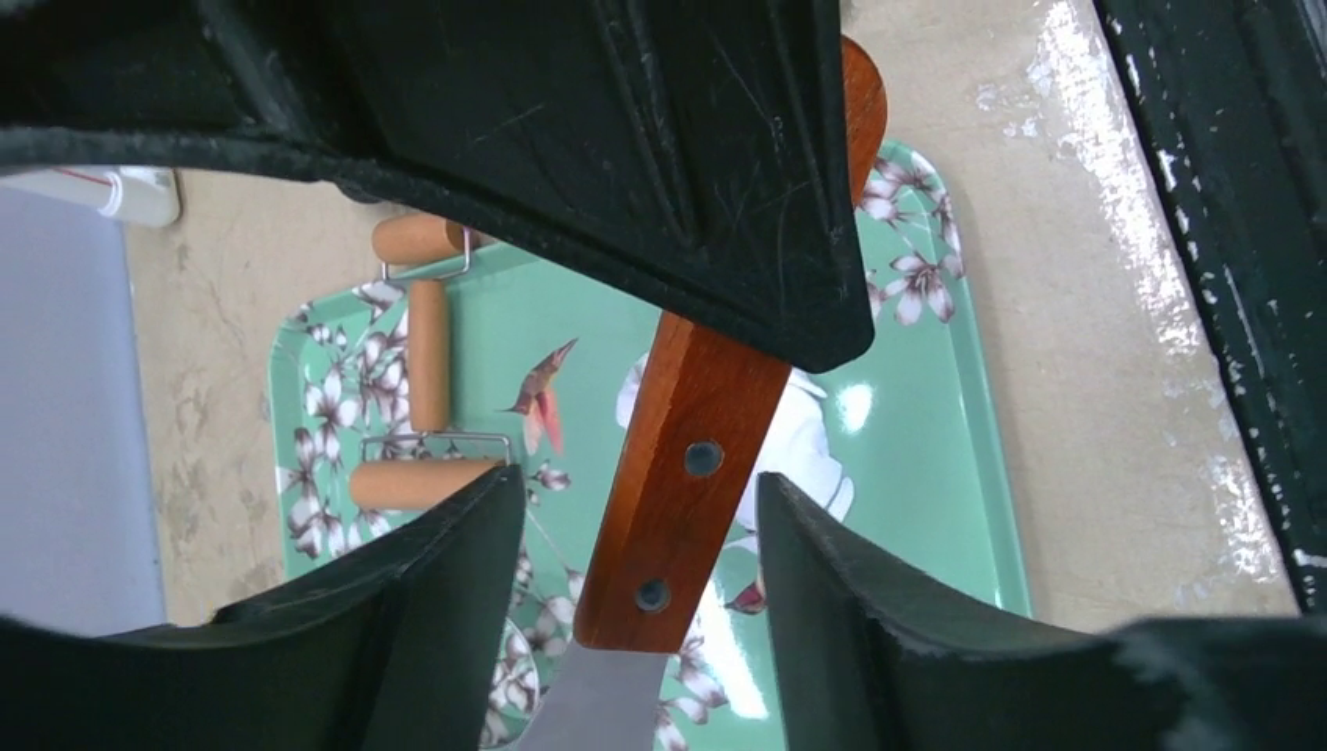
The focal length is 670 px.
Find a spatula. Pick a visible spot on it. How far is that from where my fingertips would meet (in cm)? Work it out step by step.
Where the fingertips would meet: pixel (637, 492), depth ≈ 14.8 cm
Spatula: pixel (711, 384), depth ≈ 11.2 cm
Ahead = object depth - fingertip depth = 11.2 - 14.8 = -3.6 cm
Right of the fingertips ≈ 1.4 cm
Down from the fingertips ≈ -2.4 cm
Straight-line distance = √(ahead² + right² + down²) = √((-3.6)² + 1.4² + (-2.4)²) = 4.5 cm
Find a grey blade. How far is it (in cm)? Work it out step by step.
Location: (601, 700)
Opposite edges: (544, 695), (654, 711)
Size in the image = √((654 - 544)² + (711 - 695)²) = 111 px
True size ≈ 2.3 cm
Depth = focal length × true size / size in the image = 670 × 2.3 / 111 = 13.9 cm
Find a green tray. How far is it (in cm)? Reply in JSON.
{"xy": [905, 406], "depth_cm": 32.3}
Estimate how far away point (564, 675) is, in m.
0.131
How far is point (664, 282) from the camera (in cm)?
9.4
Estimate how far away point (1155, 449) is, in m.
0.286
